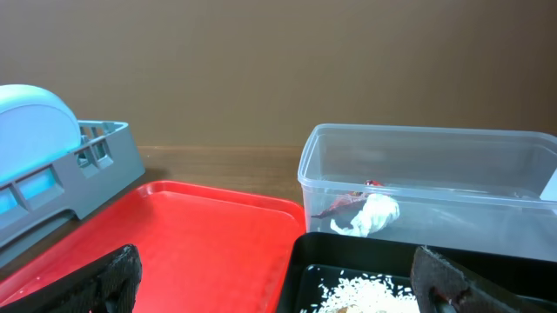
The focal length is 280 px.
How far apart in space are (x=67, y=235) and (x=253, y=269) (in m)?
0.279

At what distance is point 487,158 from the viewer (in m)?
0.404

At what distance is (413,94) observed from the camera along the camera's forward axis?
1.816ft

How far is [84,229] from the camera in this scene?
391 millimetres

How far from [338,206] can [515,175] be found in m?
0.299

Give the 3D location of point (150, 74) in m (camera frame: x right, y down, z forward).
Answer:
(-0.274, -0.177, 0.612)

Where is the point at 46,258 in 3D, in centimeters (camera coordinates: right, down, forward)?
(-28.1, 12.6, 34.2)

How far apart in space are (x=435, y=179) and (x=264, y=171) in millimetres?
290

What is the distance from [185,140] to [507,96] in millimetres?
674

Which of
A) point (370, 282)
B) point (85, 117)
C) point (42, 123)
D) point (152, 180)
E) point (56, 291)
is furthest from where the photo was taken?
point (85, 117)

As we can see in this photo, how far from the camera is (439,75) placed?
20.91 inches

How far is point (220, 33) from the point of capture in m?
0.554

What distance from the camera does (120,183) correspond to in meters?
0.500

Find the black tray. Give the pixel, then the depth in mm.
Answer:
[348,256], 316 mm

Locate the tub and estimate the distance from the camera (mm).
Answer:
[418, 139], 414 mm

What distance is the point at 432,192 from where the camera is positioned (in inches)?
10.69

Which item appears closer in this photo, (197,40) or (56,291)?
(56,291)

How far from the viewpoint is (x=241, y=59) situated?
0.572 meters

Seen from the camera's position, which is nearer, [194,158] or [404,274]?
[404,274]
